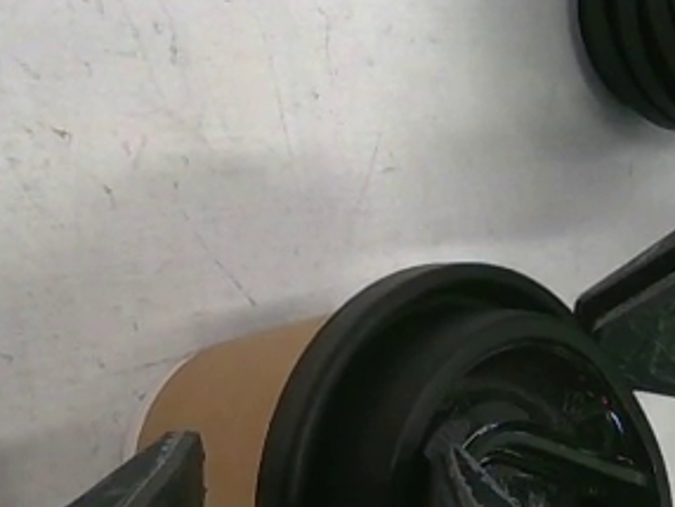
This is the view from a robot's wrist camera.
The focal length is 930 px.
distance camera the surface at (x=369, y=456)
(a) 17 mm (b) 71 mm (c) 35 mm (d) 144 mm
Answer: d
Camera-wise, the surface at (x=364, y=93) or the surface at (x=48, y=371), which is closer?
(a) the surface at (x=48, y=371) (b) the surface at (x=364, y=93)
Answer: a
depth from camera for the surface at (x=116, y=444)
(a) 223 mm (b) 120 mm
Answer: a
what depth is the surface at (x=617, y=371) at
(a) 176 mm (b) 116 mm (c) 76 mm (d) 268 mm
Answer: a
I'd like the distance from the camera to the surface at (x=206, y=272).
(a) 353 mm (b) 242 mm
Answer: b
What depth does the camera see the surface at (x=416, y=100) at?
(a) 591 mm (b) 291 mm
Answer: b
